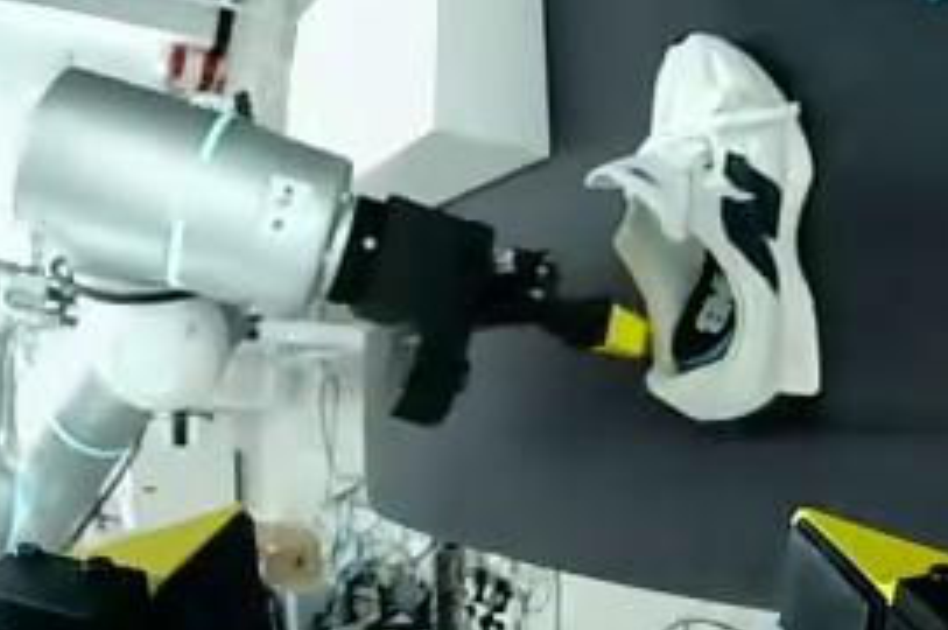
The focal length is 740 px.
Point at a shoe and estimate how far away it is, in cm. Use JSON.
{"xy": [732, 246], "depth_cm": 45.7}
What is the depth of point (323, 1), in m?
0.917
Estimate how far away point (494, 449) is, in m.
0.756
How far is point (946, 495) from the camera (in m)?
0.395
